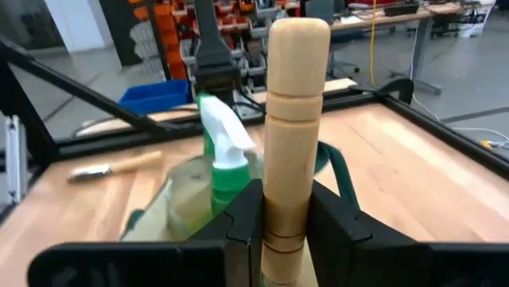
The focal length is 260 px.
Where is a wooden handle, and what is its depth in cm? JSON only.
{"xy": [290, 119], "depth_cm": 7.3}
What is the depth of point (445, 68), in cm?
308.6
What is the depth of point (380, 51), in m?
3.874
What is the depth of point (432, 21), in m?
2.441
